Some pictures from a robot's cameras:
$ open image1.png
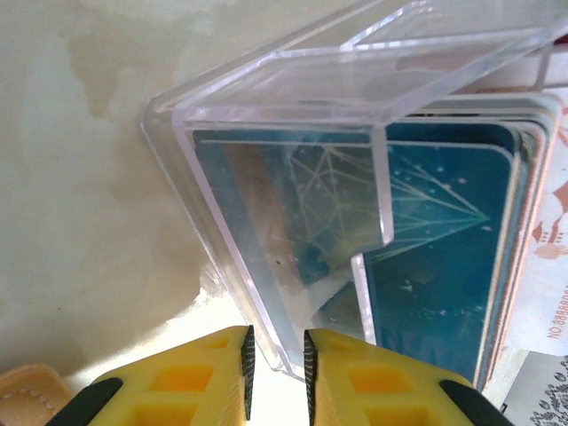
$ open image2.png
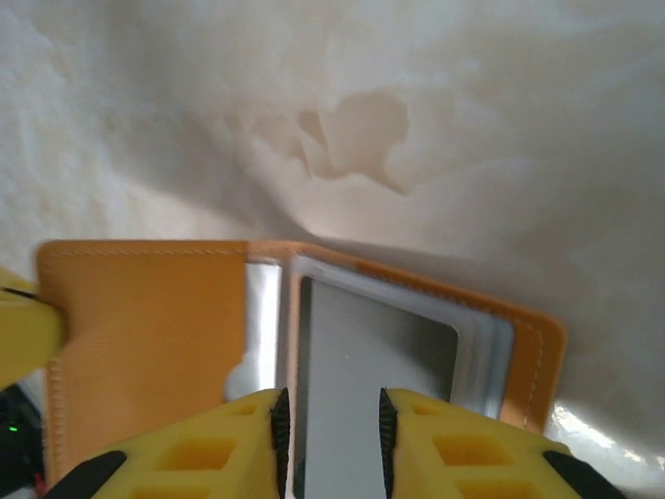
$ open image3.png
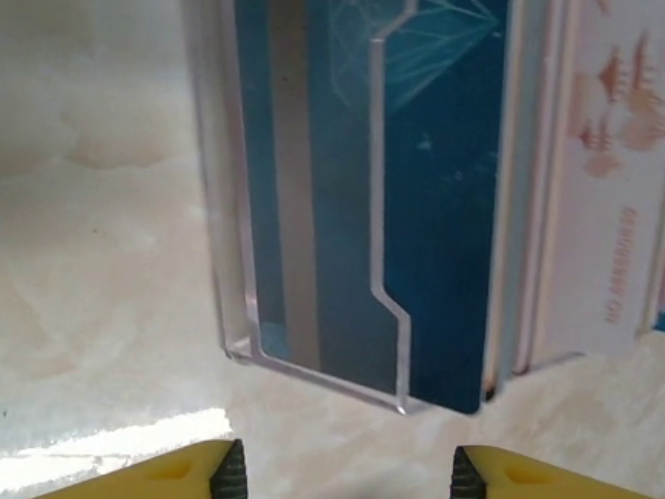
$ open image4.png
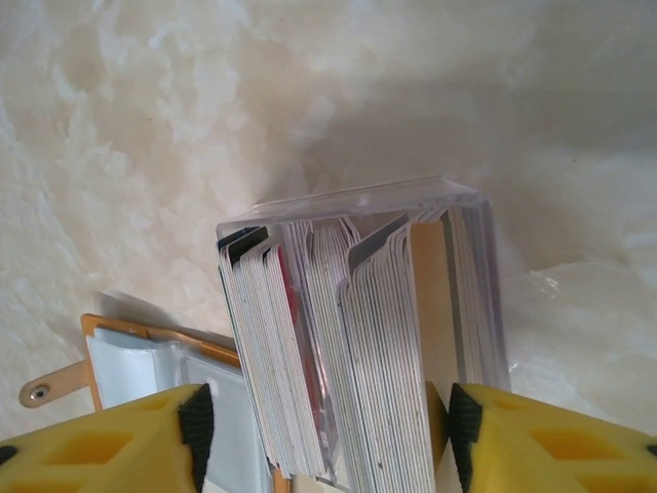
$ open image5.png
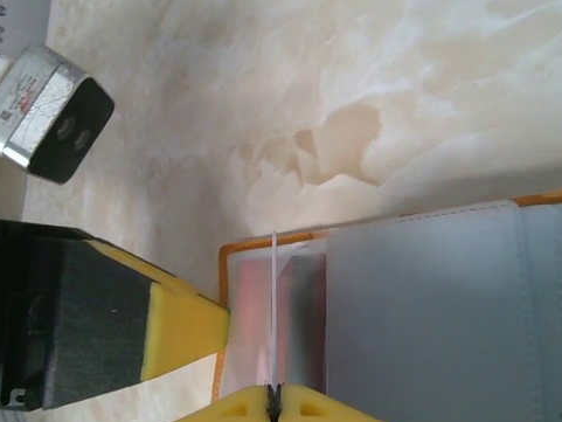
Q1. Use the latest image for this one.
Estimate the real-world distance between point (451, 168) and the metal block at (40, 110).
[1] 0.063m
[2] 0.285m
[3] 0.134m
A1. 3

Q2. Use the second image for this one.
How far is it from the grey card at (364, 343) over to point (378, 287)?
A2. 0.020m

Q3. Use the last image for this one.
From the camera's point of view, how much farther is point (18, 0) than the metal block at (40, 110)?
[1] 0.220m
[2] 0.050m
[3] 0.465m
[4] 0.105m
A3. 3

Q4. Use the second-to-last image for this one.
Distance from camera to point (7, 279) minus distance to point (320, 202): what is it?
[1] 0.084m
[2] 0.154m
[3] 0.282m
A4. 2

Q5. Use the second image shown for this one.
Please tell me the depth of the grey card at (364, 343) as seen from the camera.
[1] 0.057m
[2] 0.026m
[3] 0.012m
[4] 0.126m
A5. 4

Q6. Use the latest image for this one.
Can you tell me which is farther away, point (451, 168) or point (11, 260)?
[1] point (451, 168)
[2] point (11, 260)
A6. 2

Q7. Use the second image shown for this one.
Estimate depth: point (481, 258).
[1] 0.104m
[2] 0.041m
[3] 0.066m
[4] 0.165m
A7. 1

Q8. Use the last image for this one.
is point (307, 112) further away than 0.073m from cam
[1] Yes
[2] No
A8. 1

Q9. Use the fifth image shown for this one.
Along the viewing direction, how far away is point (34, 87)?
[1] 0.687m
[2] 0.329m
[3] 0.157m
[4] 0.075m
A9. 3

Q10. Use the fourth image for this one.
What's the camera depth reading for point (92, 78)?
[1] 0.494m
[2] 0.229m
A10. 2

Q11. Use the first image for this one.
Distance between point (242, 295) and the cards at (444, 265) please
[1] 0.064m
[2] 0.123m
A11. 1

